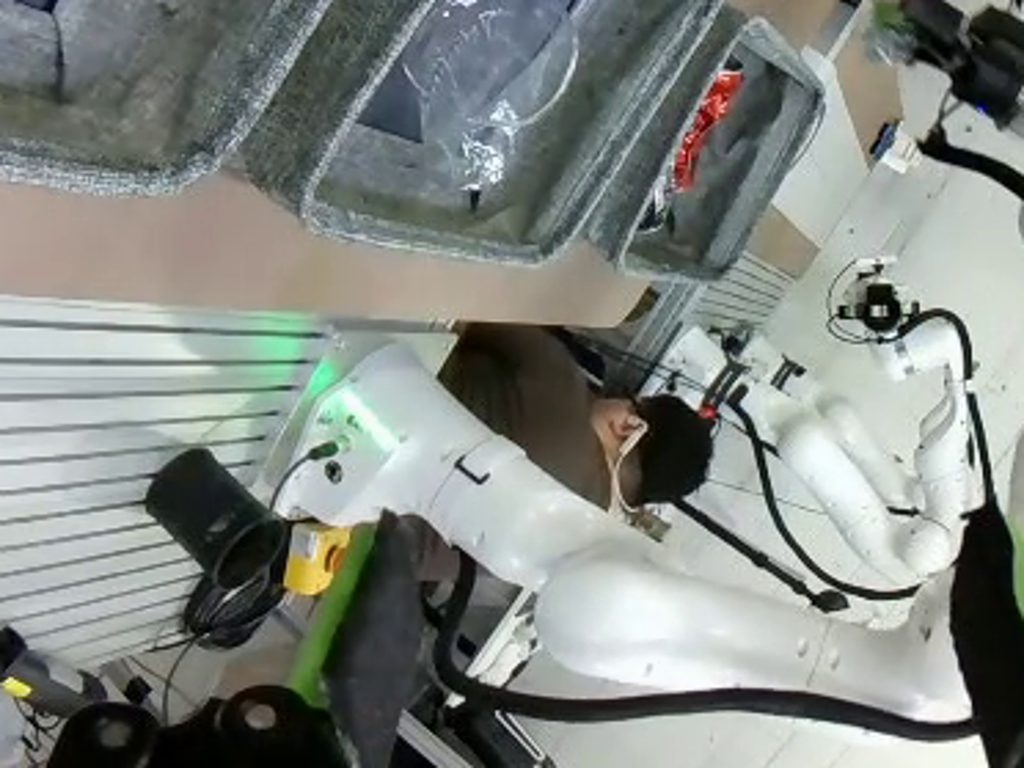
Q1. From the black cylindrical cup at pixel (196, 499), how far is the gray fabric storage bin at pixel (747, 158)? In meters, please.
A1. 0.593 metres.

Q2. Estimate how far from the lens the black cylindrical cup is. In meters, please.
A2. 0.787 metres.

